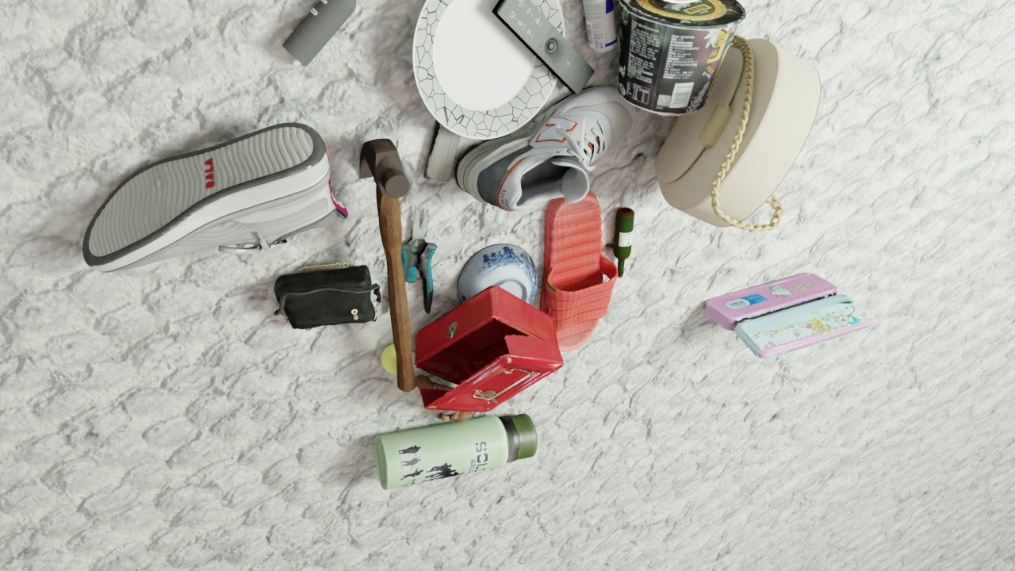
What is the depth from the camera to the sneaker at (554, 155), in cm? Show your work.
Edge pixels: (467, 193), (631, 105)
Actual size across the view ≈ 21.4 cm
Apparent size = sqrt((631 - 467)^2 + (193 - 105)^2) = 186 px
Focal length ≈ 730 px
Depth = focal length * actual size / apparent size = 730 * 21.4 / 186 = 84.0 cm
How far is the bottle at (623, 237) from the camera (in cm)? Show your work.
Edge pixels: (626, 207), (619, 277)
Actual size across the view ≈ 9.6 cm
Apparent size = sqrt((626 - 619)^2 + (277 - 207)^2) = 70 px
Depth = focal length * actual size / apparent size = 730 * 9.6 / 70 = 100.1 cm
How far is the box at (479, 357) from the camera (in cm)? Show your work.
Edge pixels: (422, 398), (552, 319)
Actual size across the view ≈ 19.5 cm
Apparent size = sqrt((552 - 422)^2 + (398 - 319)^2) = 152 px
Depth = focal length * actual size / apparent size = 730 * 19.5 / 152 = 93.7 cm
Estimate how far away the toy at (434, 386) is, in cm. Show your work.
Edge pixels: (421, 375), (461, 422)
Actual size across the view ≈ 8.6 cm
Apparent size = sqrt((461 - 421)^2 + (422 - 375)^2) = 62 px
Depth = focal length * actual size / apparent size = 730 * 8.6 / 62 = 101.3 cm
